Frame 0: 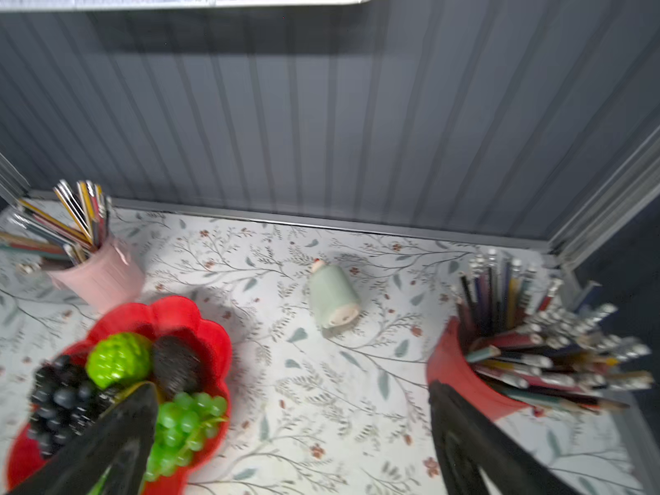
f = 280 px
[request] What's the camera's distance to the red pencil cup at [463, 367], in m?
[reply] Approx. 0.292 m
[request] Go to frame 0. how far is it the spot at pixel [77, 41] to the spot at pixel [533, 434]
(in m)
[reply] Approx. 0.786 m
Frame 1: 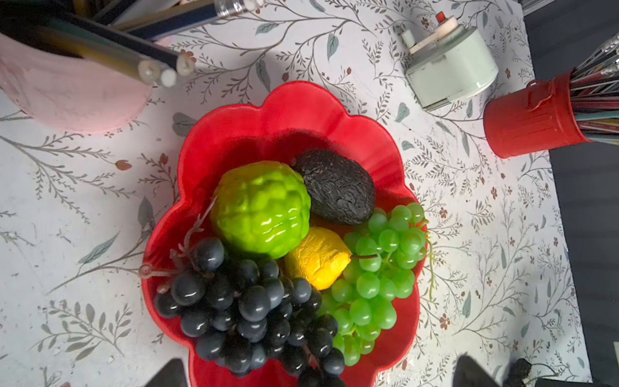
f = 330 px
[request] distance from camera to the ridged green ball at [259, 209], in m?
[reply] Approx. 0.223 m
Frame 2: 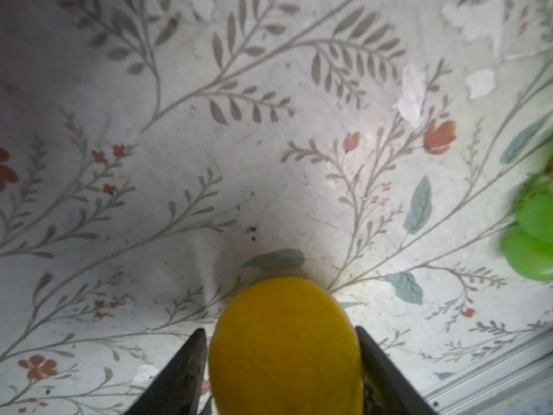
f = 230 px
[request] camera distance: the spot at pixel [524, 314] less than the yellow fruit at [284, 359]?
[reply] No
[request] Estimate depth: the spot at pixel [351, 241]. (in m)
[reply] Approx. 0.097 m
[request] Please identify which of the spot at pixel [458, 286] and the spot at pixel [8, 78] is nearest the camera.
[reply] The spot at pixel [8, 78]
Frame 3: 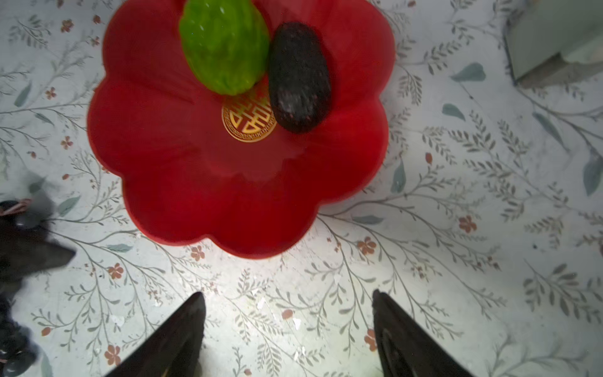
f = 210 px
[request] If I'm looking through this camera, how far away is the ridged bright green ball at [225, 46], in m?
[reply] Approx. 0.163 m
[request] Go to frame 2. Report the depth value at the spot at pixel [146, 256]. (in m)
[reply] Approx. 0.088 m
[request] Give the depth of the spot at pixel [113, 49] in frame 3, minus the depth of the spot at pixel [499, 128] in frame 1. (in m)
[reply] -0.297 m
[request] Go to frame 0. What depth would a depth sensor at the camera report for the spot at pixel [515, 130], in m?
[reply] Approx. 0.416 m
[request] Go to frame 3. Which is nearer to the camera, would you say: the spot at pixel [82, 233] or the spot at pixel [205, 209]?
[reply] The spot at pixel [205, 209]
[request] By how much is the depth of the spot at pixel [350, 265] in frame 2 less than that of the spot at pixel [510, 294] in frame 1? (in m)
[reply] 0.388 m
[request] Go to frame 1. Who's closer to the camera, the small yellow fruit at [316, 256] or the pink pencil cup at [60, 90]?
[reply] The pink pencil cup
